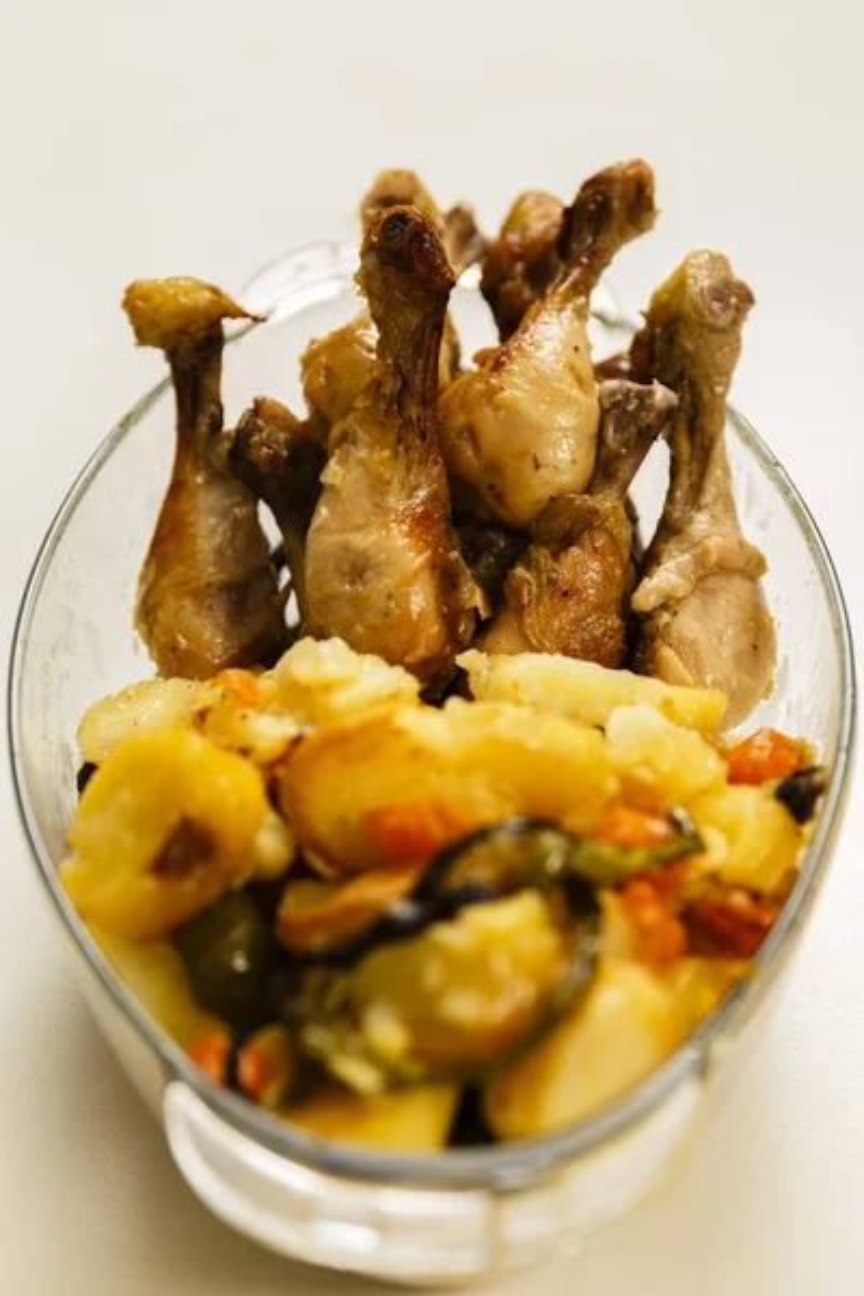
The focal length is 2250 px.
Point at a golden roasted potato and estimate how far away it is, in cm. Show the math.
Pixel: (439, 772)
Opposite edges: (279, 789), (603, 754)
Size in pixels = √((603 - 279)² + (789 - 754)²) = 326 px
Physical size ≈ 6.5 cm
Distance = focal length × physical size / size in pixels = 2250 × 6.5 / 326 = 44.9 cm
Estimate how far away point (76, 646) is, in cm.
59.9
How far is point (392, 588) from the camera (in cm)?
55.0
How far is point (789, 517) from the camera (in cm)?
58.6
